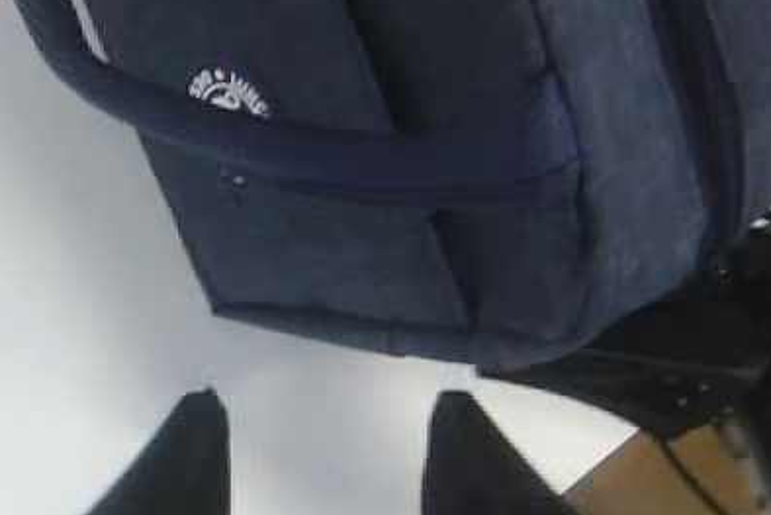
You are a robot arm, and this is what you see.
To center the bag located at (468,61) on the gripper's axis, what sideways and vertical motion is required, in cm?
3 cm right / 3 cm up.
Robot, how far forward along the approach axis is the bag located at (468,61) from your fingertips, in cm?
8 cm.
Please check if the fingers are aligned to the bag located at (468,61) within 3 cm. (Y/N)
N.
